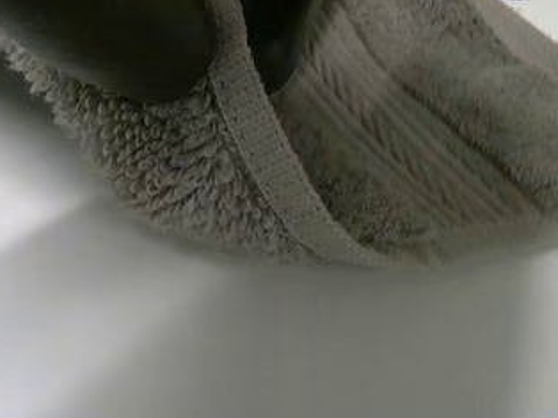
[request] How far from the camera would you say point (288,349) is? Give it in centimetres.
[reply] About 18.1 cm.
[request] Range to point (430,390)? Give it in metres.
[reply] About 0.181 m.
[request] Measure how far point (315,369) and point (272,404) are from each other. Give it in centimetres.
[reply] About 1.4 cm.
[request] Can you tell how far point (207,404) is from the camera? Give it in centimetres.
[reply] About 16.9 cm.
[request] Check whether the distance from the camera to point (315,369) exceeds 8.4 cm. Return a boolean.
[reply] True
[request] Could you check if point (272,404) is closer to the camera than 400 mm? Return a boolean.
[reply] True
